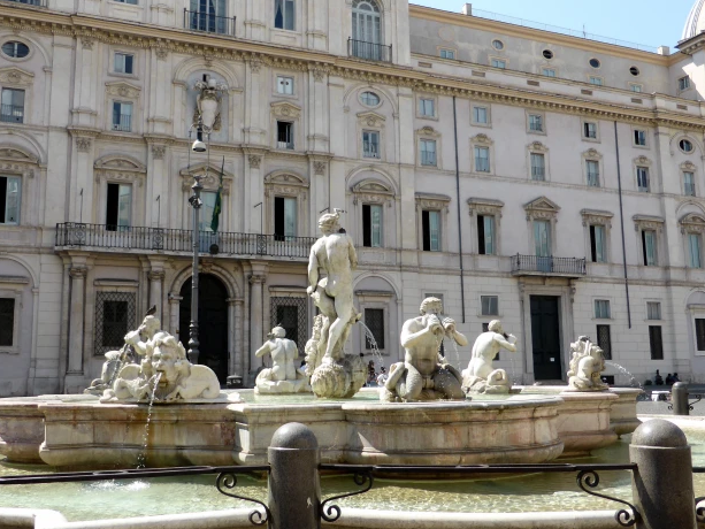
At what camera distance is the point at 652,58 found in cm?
4073

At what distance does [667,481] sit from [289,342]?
7694 millimetres

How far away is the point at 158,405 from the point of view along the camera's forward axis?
766cm

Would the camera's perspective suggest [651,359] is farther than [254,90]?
Yes

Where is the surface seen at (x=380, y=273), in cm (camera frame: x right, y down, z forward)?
(108, 34, 2960)

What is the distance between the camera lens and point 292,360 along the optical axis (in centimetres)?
1138

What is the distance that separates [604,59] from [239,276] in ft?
79.3

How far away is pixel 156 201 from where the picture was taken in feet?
86.1

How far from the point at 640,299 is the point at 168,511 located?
3270 centimetres

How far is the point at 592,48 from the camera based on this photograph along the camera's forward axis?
39.4 meters

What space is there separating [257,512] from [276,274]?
23.2 metres

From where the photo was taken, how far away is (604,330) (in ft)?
112

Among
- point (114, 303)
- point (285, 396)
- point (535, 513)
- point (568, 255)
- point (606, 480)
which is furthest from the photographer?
point (568, 255)

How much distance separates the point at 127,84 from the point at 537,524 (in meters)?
24.8

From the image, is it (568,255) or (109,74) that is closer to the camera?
(109,74)

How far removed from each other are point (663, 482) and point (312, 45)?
27.5 m

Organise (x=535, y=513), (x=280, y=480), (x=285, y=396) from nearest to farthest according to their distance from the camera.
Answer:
1. (x=280, y=480)
2. (x=535, y=513)
3. (x=285, y=396)

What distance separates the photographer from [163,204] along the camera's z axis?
86.5 feet

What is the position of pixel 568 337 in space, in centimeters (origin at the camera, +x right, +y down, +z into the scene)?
(937, 317, 3297)

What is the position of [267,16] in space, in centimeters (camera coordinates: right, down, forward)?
(-336, -978, 2924)

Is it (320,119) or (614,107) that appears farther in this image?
(614,107)

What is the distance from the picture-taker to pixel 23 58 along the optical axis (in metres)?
25.3

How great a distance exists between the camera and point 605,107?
3557cm
